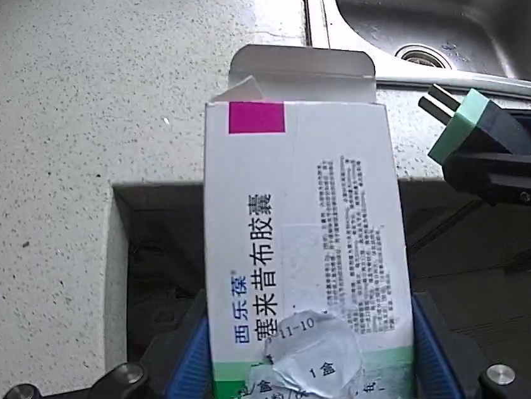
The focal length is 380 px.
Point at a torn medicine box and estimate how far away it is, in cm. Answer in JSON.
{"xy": [304, 227], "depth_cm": 9.9}
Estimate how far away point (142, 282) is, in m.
0.642
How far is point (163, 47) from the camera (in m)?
0.290
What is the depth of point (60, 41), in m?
0.283
